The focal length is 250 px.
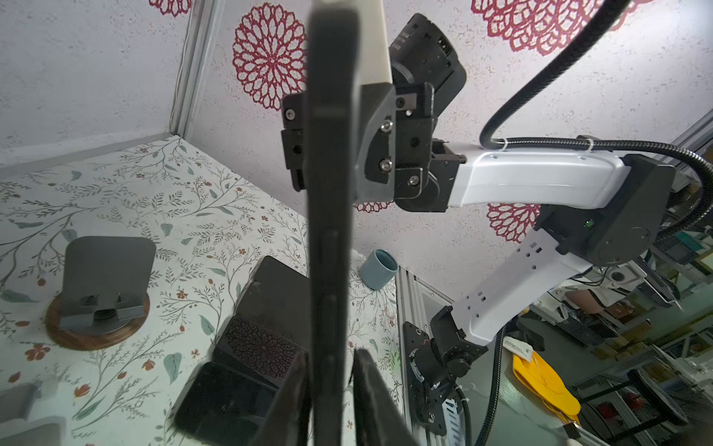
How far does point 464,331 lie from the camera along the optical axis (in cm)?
41.7

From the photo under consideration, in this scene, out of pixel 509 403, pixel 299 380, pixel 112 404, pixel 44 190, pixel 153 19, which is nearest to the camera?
pixel 299 380

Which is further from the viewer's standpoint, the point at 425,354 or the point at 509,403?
the point at 509,403

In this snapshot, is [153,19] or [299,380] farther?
[153,19]

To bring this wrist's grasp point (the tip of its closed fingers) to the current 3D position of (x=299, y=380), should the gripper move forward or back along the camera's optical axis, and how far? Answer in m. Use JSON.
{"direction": "back", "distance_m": 0.020}

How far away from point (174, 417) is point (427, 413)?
1.285 ft

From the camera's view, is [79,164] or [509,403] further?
[509,403]

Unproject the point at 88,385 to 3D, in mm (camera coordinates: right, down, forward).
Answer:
(-257, 162, 259)

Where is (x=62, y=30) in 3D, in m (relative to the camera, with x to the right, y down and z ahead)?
(-0.415, -0.273, 0.378)

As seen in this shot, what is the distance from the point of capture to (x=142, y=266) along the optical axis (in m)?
0.27

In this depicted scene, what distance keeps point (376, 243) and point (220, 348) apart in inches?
20.42

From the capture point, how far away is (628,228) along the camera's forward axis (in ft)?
0.90

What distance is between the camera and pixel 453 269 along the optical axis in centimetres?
76.4

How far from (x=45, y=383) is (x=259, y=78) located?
63.0cm

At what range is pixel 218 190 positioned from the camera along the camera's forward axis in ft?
1.94

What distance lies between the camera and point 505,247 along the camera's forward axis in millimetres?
703

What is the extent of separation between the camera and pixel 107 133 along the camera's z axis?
53.5 centimetres

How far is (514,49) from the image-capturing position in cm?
51.6

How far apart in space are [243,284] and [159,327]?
0.14 m

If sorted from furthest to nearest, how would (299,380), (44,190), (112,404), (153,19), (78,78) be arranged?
1. (153,19)
2. (78,78)
3. (44,190)
4. (112,404)
5. (299,380)

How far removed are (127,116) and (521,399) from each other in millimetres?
1125

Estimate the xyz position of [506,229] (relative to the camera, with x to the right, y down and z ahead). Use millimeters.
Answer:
(469, 23, 681)

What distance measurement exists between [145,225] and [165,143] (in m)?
0.28

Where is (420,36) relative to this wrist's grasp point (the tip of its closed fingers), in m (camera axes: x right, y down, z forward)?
(0.070, -0.189, 0.106)

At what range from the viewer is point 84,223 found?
375 millimetres

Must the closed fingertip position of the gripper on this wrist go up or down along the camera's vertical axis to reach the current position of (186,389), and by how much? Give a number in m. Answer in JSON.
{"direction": "down", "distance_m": 0.139}

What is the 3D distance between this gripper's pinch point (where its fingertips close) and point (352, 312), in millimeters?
463
